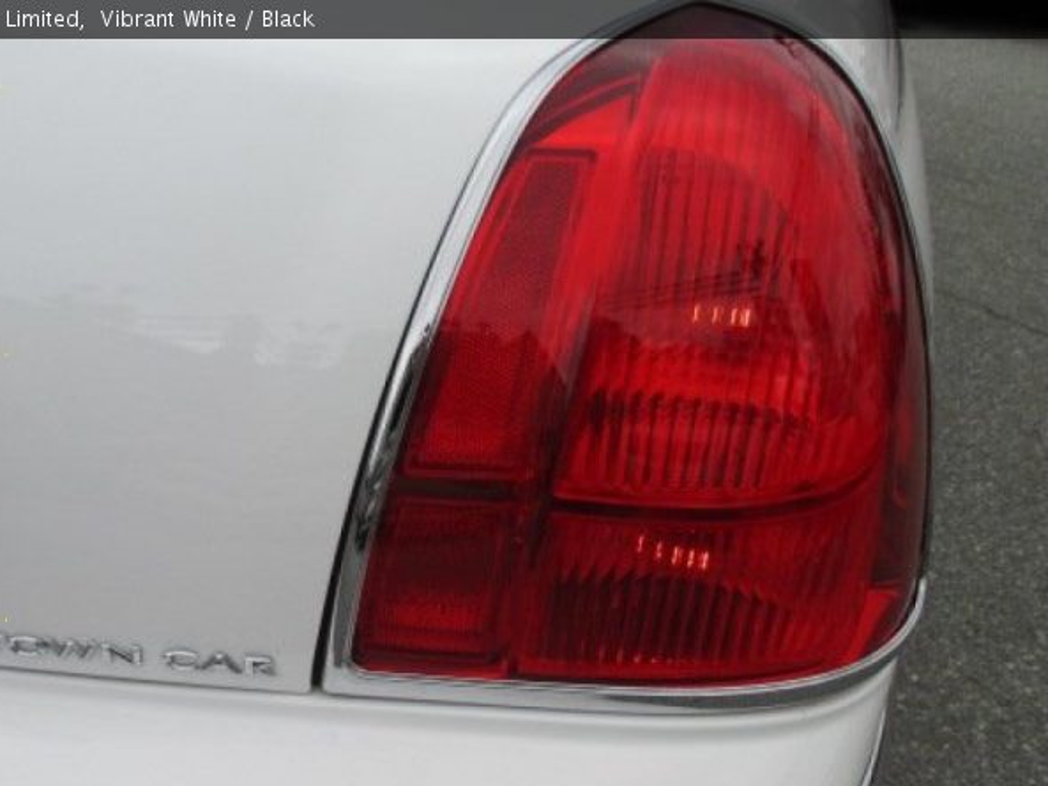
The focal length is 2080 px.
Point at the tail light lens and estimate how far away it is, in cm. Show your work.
Location: (665, 387)
Opposite edges: (564, 679), (787, 43)
Span in pixels = sqrt((787 - 564)**2 + (679 - 43)**2) = 674 px
True span ~ 36.4 cm
Distance from the camera = focal length * true span / span in pixels = 2080 * 36.4 / 674 = 112.3 cm
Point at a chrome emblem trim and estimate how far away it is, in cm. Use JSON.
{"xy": [122, 654], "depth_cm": 116.1}
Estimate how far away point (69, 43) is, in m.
1.085
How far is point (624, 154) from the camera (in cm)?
109.0
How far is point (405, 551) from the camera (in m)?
1.137
